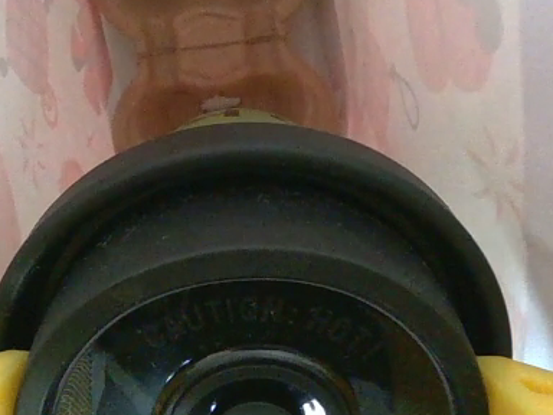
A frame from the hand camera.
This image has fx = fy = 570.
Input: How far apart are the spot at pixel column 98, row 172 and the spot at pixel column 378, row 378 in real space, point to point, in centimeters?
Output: 4.8 cm
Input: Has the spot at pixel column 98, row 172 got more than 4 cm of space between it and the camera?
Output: Yes
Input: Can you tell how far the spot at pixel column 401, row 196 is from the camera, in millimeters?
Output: 83 mm
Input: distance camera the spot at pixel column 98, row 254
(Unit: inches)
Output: 3.0 in
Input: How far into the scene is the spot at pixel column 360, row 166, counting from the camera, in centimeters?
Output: 8.1 cm
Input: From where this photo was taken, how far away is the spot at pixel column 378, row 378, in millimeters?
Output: 78 mm
